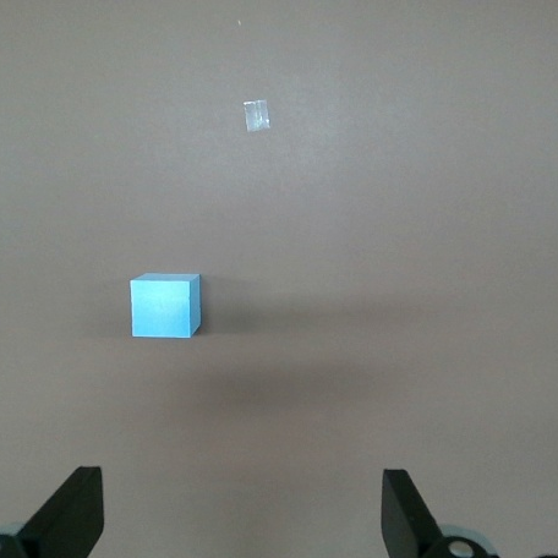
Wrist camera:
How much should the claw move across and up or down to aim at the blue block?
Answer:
Move the gripper 0.099 metres to the left and 0.034 metres up.
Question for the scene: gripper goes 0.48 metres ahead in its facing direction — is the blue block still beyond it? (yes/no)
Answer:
No
